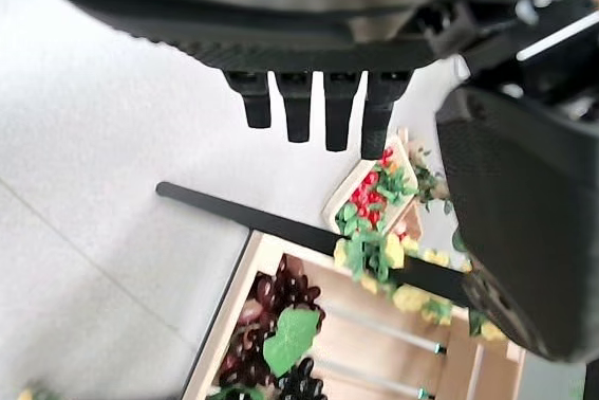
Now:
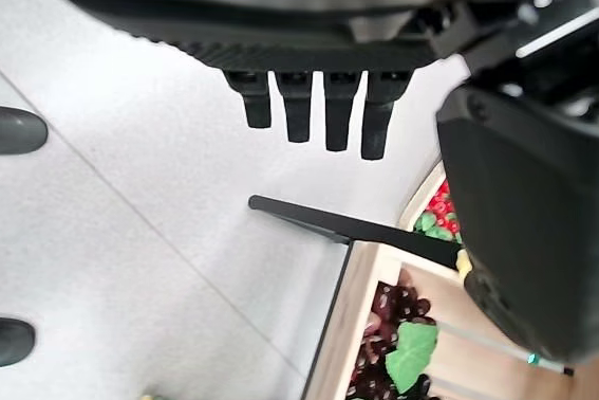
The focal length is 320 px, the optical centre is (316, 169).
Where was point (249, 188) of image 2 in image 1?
[158, 175]
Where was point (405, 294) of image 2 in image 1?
[292, 282]
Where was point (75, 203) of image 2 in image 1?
out of view
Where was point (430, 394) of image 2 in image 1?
[312, 375]
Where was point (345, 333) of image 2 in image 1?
[222, 323]
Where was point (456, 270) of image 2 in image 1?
[334, 258]
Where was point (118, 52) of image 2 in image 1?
out of view
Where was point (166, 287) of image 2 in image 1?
[52, 277]
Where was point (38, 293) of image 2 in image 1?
out of view
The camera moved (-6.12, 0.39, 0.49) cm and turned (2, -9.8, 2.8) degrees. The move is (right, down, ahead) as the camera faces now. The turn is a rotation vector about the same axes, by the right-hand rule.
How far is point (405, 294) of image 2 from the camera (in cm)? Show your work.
Same point in image 1: (292, 282)
Lens distortion: small
Corrected for the turn = (292, 282) rotated by (-2, 9.8, -2.8) degrees = (353, 295)
Shift in x = 353 - 405 = -52 px
Pixels from centre = 353 - 316 = 37 px
Depth = (focal length * move right - pixels from centre * move ahead) / shift = (320 * (-6.12) - 37 * 0.49) / (-52) = (-1958.4 - 18.13) / (-52) = -1976.53 / (-52) = 38.0 cm
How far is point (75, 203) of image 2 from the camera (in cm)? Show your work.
Same point in image 1: out of view, so can't triangulate
Estimated depth ~ 50.3 cm
